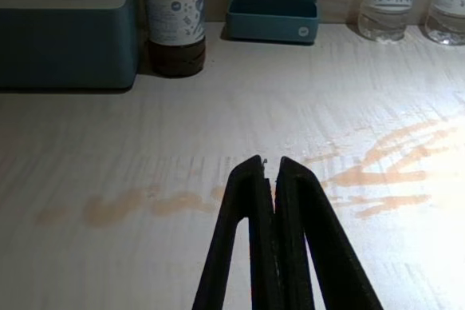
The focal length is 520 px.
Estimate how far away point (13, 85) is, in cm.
50.1
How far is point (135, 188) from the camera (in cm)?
39.7
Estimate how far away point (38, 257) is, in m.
0.342
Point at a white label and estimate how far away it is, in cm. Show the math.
Pixel: (175, 11)
Edge pixels: (147, 19), (202, 18)
Span in the image = sqrt((202 - 147)^2 + (19 - 18)^2) = 55 px
True span: about 5.4 cm
Distance from the camera = focal length * true span / span in the image = 520 * 5.4 / 55 = 51.1 cm
